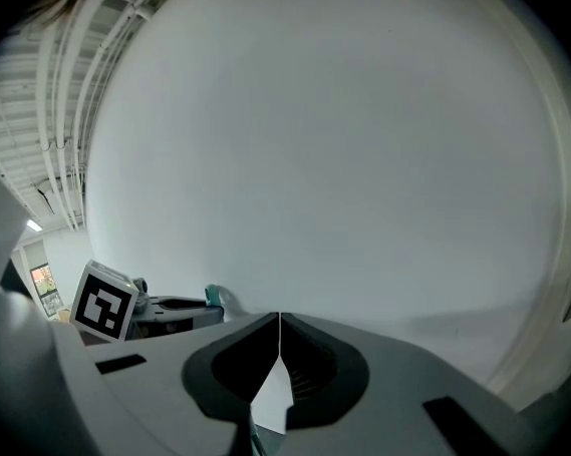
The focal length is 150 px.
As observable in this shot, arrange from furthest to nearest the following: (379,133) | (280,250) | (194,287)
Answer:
(194,287) > (280,250) > (379,133)

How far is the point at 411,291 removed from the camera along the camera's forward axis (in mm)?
122

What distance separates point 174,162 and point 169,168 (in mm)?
19

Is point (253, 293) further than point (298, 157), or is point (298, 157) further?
point (253, 293)

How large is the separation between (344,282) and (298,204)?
9.3cm

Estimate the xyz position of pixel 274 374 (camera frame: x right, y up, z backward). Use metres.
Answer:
(-0.021, -0.288, -0.226)

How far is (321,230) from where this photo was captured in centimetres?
14.5

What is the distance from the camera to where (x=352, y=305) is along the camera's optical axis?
0.486 feet

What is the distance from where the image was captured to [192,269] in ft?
0.782

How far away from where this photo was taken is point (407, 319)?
0.416 feet

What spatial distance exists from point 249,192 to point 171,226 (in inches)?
7.40

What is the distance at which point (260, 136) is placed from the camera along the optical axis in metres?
0.148

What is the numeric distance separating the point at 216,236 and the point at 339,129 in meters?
0.192

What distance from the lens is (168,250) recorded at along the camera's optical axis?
10.31 inches

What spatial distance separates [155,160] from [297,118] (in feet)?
0.925

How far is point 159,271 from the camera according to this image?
1.008 ft

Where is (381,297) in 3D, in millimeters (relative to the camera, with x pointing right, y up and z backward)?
(101, -72, -135)

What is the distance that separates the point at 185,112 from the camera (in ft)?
0.588

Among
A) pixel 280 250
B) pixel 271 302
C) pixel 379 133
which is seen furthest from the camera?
pixel 271 302

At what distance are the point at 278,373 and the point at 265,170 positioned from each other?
346 millimetres

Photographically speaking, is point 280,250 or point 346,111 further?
point 280,250

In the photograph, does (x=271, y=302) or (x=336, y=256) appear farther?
(x=271, y=302)

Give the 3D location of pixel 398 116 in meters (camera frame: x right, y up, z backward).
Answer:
(0.099, 0.099, -0.099)
